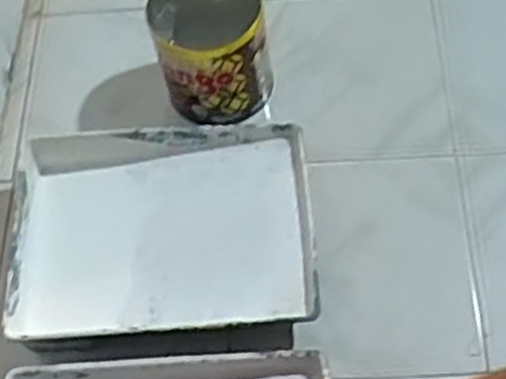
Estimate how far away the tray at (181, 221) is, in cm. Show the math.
Opposite edges: (13, 247), (313, 225)
Actual size ≈ 37.8 cm
Size in pixels = sqrt((313 - 13)^2 + (247 - 225)^2) = 301 px
Focal length ≈ 810 px
Depth = focal length * actual size / size in pixels = 810 * 37.8 / 301 = 101.7 cm
